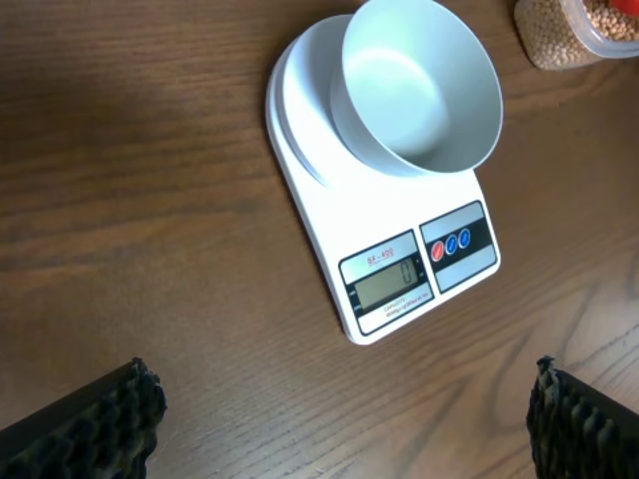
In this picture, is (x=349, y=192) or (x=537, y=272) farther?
(x=537, y=272)

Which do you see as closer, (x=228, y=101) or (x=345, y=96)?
(x=345, y=96)

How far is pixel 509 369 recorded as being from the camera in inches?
13.92

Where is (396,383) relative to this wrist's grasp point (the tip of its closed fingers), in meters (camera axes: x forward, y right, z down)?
(0.217, 0.051, 0.072)

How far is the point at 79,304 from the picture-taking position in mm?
248

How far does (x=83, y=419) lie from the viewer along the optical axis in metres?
0.08

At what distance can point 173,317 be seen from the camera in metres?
0.27

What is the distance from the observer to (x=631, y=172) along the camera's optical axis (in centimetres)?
47.2

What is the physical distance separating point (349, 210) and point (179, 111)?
0.13m

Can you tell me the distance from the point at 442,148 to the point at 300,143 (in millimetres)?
104

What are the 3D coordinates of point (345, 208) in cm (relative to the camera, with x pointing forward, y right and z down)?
(29.4, 1.8, -2.1)

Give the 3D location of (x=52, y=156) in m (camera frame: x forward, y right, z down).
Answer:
(0.256, -0.151, -0.047)

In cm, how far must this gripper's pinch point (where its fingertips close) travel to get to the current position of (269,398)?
19.7

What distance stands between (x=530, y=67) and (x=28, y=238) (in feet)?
1.50

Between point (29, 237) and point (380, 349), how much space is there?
227 mm

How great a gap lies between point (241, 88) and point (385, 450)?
0.897 feet

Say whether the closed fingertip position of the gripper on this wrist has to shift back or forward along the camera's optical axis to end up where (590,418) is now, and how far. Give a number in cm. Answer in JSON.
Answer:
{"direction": "back", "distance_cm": 1.7}

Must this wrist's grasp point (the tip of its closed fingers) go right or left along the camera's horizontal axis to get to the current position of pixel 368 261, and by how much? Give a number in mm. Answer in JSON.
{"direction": "right", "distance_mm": 28}

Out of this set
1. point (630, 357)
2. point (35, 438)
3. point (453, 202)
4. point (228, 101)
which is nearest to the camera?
point (35, 438)

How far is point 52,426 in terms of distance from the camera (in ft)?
0.24

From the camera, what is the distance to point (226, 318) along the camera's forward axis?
276 millimetres

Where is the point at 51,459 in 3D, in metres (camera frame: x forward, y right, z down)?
(0.072, -0.043, 0.035)

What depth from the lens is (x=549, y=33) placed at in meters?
0.39

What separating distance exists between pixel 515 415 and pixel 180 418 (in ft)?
0.87

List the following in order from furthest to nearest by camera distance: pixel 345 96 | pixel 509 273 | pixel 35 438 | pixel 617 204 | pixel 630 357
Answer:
pixel 617 204, pixel 630 357, pixel 509 273, pixel 345 96, pixel 35 438

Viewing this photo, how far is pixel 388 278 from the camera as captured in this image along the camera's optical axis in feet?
0.99

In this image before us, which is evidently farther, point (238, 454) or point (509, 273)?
point (509, 273)
